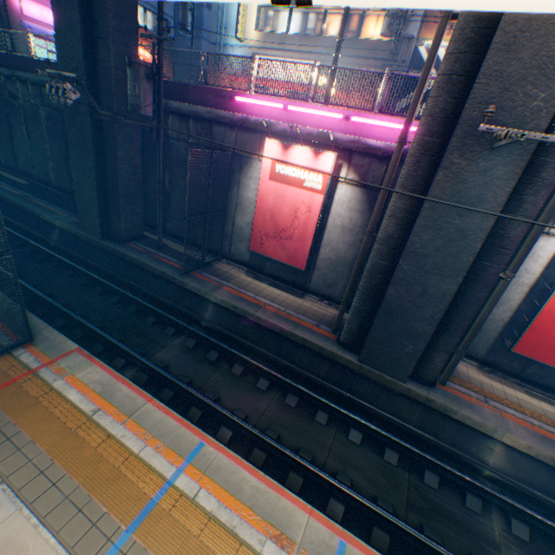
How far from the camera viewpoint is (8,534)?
4020 mm

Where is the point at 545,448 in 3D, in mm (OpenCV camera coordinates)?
(6997, 4479, 7258)

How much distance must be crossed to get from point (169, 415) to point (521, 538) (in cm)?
854

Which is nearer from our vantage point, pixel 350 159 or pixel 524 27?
pixel 524 27

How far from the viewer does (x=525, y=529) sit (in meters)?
6.47

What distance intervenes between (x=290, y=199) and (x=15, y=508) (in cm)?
995

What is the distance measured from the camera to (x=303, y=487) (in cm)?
647

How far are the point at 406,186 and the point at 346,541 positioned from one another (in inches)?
296

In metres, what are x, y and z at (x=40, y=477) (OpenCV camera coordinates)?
(-4.02, 3.39, 4.70)

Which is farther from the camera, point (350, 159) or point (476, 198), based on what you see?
point (350, 159)

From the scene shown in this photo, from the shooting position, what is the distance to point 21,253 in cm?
1300

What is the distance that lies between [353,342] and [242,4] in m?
26.5

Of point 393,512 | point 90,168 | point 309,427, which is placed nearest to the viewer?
point 393,512

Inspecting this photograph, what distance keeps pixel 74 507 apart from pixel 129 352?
4582 millimetres

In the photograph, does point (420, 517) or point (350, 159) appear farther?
point (350, 159)

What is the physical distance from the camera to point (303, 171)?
977 cm

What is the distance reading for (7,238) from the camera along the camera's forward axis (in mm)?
5875

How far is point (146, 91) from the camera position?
9.67 m

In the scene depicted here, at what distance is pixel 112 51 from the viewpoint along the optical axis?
32.8 ft

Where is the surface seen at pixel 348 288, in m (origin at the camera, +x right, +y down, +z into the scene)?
(2.34, 0.36, 9.19)

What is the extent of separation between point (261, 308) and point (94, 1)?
474 inches

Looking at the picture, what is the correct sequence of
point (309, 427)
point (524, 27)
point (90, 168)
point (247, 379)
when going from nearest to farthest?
1. point (524, 27)
2. point (309, 427)
3. point (247, 379)
4. point (90, 168)

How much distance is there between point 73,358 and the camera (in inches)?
274
